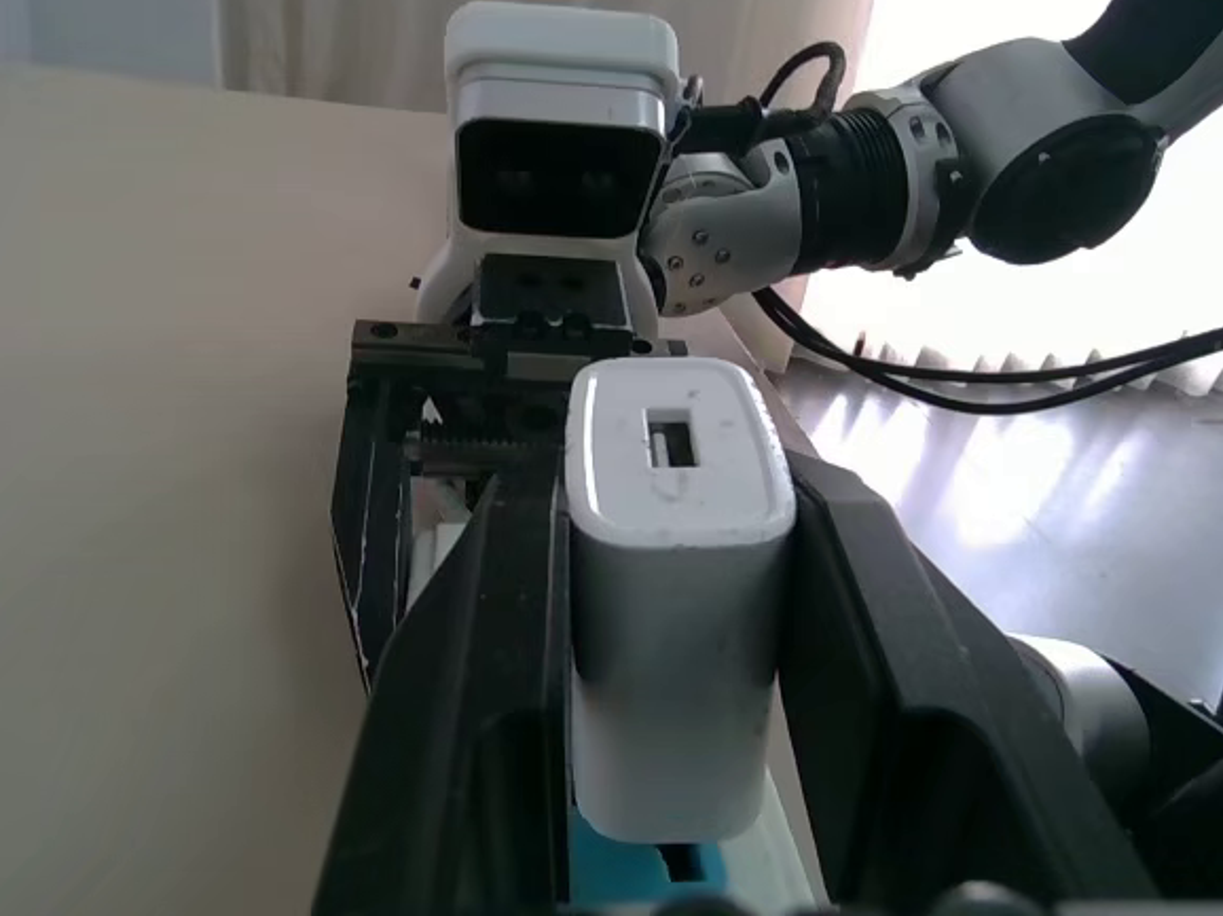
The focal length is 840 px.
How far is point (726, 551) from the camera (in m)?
0.077
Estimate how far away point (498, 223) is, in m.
0.194
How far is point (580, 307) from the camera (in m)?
0.194
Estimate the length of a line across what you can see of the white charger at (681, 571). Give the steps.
True size ≈ 5.7 cm
Edges: (681, 360), (681, 843)
Apparent size = 843 − 360 = 483 px
